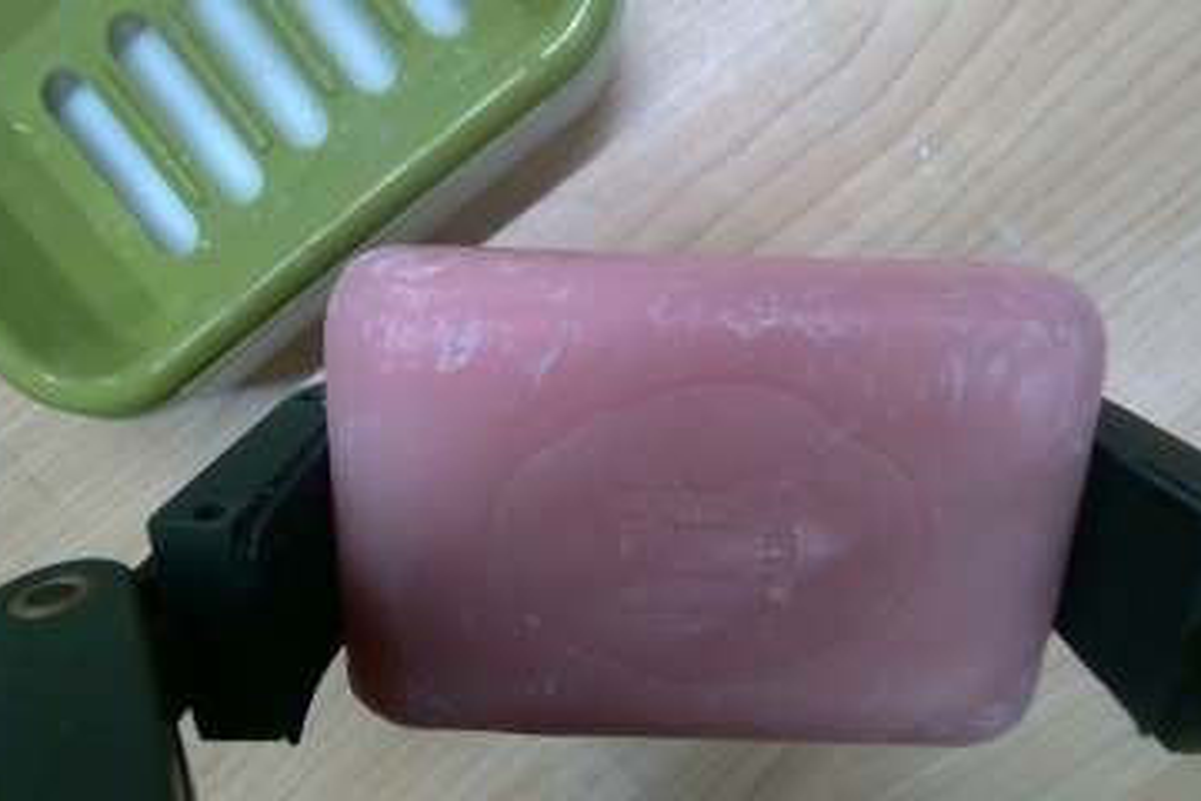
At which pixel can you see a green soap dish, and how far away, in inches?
(151, 185), 5.7 inches
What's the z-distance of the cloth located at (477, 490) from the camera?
not visible
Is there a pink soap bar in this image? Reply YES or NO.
YES
